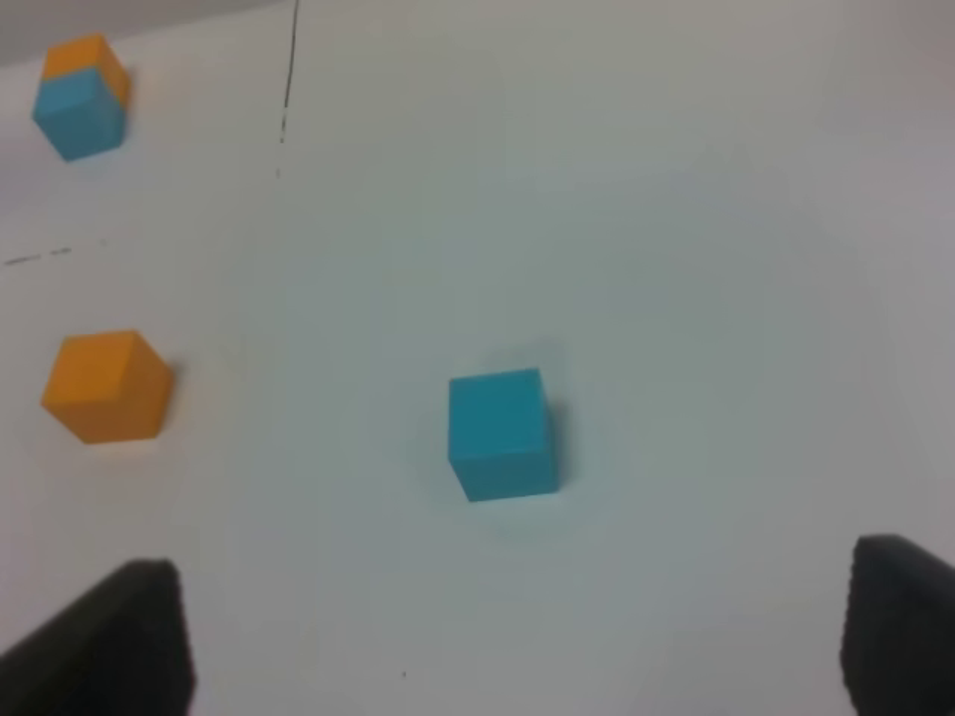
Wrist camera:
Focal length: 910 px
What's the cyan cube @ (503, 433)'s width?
4.1 centimetres
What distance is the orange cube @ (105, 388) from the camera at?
43.2 centimetres
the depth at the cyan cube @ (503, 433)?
37.2 centimetres
